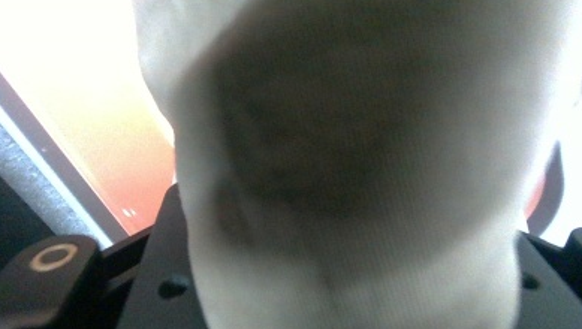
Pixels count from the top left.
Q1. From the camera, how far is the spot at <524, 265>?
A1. Around 6.3 centimetres.

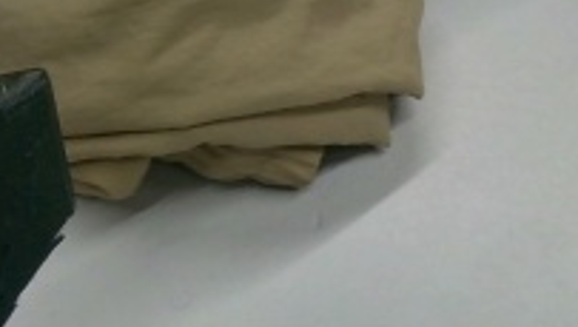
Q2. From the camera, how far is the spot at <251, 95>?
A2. Around 15.7 centimetres.

